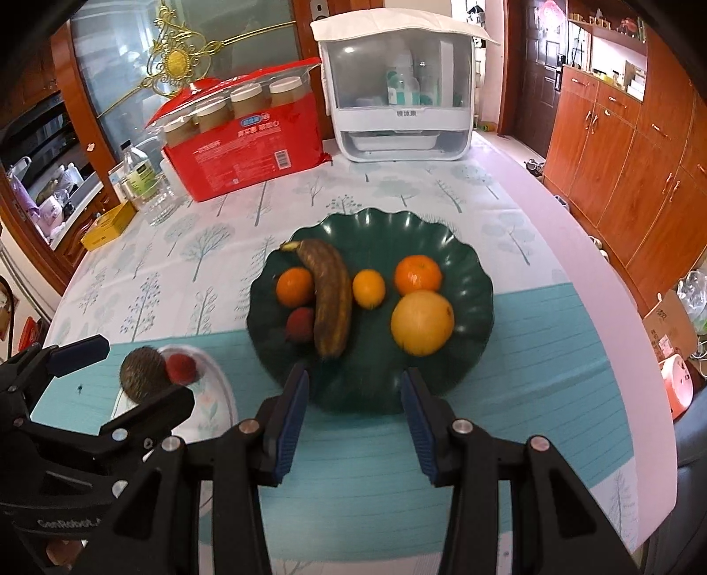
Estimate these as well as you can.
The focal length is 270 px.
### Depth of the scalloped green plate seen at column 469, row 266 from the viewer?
25.8 centimetres.

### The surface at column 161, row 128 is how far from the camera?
30.6 centimetres.

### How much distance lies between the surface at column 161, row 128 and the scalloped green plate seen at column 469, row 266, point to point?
52.9 centimetres.

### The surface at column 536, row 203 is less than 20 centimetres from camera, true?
Nope.

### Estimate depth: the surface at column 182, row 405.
10.0 centimetres.

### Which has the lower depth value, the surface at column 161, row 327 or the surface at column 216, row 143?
The surface at column 161, row 327.

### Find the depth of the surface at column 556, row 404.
18.6 centimetres.

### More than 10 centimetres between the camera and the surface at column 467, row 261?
Yep.

